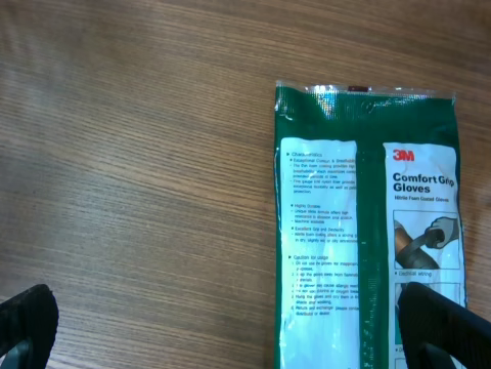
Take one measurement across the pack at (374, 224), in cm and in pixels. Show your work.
Actual span ~ 12.8 cm
Edges: (277, 225), (461, 224)
Span in the image = sqrt((461 - 277)**2 + (225 - 224)**2) = 184 px
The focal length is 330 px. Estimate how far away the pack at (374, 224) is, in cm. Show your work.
Depth = focal length * actual span / span in the image = 330 * 12.8 / 184 = 23.0 cm
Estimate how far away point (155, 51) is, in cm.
24.4
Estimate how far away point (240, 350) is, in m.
0.222
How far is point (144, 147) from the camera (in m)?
0.235
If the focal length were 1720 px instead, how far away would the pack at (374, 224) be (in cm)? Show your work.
Depth = focal length * actual span / span in the image = 1720 * 12.8 / 184 = 119.7 cm
